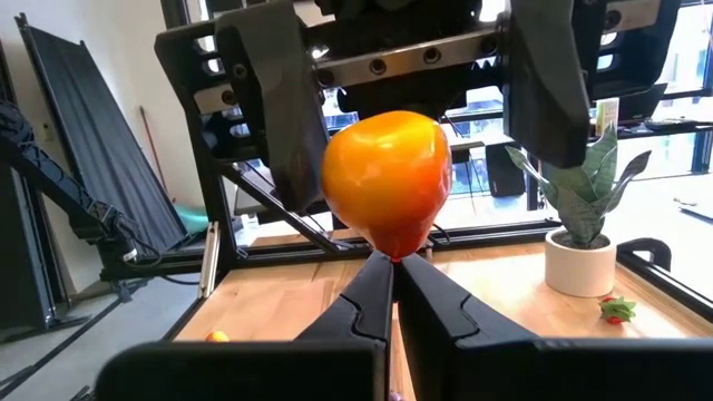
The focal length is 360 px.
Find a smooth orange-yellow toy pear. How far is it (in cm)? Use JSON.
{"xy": [387, 156], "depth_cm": 7.5}
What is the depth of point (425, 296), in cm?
7.3
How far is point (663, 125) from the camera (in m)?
2.117
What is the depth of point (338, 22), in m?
0.135
